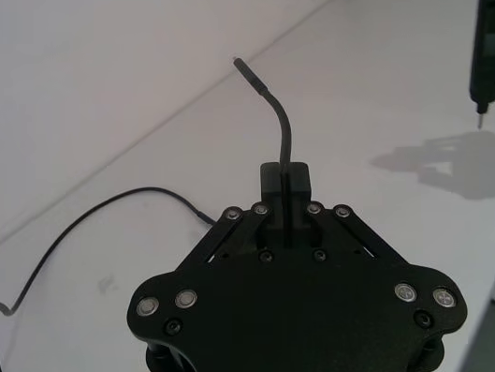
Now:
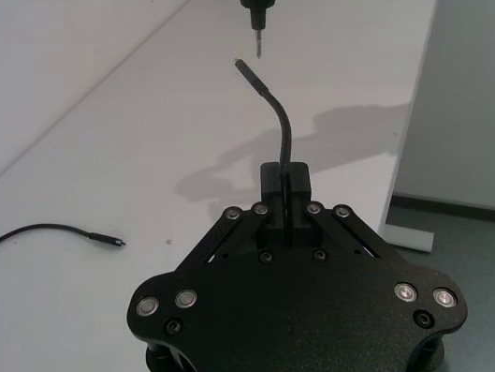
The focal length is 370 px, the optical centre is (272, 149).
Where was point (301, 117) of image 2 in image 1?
[420, 143]
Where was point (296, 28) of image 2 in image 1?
[424, 51]
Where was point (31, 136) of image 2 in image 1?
[165, 115]
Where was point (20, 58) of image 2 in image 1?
[169, 47]
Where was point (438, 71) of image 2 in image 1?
out of view
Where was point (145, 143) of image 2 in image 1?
[263, 140]
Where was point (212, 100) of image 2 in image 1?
[331, 110]
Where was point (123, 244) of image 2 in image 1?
hidden
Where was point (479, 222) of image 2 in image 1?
out of view
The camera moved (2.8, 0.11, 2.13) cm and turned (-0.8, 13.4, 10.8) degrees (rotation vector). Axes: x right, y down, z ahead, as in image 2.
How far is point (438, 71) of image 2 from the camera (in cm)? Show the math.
In image 1: out of view, so can't triangulate
Depth ≈ 82.9 cm
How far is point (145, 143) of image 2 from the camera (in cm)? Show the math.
In image 1: (263, 140)
Lens distortion: small
Without the rotation = (263, 140) rotated by (0.8, -13.4, -10.8) degrees = (173, 145)
Shift in x = 173 − 145 = 28 px
Pixels from centre = 173 − 272 = -99 px
Depth = (focal length × move right − pixels from centre × move ahead) / shift = (370 × 2.8 − (-99) × 2.13) / 28 = (1036 − (-210.87)) / 28 = 1246.87 / 28 = 44.5 cm
